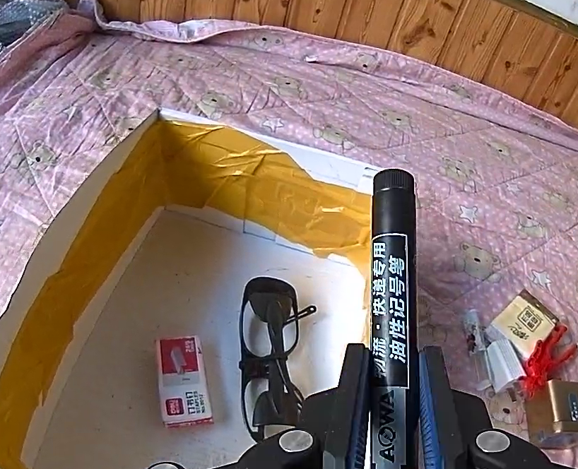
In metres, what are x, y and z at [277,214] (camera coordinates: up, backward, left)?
(0.019, -0.411, 0.011)

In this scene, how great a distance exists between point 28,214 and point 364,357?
0.434 meters

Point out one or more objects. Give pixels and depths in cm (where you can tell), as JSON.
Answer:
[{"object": "open white cardboard box", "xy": [128, 302], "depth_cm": 36.5}, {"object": "pink quilted bedspread", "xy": [534, 162], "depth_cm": 63.9}, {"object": "box rest black-framed glasses", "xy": [269, 353]}]

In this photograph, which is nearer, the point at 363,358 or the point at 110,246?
the point at 363,358

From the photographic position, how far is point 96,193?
1.019 feet

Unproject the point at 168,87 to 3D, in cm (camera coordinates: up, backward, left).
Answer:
(20.6, -58.2, 18.0)

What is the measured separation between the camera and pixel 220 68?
2.102 ft

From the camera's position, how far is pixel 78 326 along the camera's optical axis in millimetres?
318

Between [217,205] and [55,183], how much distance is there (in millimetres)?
207

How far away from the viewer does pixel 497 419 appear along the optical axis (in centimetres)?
32.6

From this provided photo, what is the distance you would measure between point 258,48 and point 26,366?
61.5 cm

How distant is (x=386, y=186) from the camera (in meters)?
0.135

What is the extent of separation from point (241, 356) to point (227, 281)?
7.7 centimetres

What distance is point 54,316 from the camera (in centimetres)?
28.2

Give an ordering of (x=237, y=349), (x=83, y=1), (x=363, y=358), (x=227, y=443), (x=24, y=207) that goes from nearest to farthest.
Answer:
(x=363, y=358)
(x=227, y=443)
(x=237, y=349)
(x=24, y=207)
(x=83, y=1)

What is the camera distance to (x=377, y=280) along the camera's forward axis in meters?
0.124

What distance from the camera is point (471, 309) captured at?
15.52 inches
